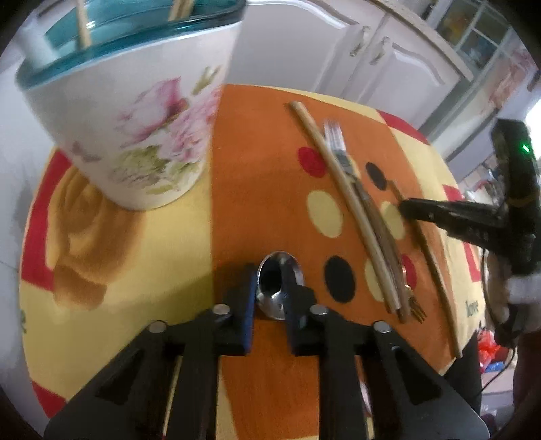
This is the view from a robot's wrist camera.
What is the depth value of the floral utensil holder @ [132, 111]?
5.4 cm
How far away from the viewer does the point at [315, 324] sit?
7.4 cm
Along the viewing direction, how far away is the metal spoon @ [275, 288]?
12.0 cm
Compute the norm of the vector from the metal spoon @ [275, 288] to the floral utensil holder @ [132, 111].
11.4 cm
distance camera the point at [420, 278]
15.9 cm
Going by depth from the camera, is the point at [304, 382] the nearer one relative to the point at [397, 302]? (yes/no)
yes
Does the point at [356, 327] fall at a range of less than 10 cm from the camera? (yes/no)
yes
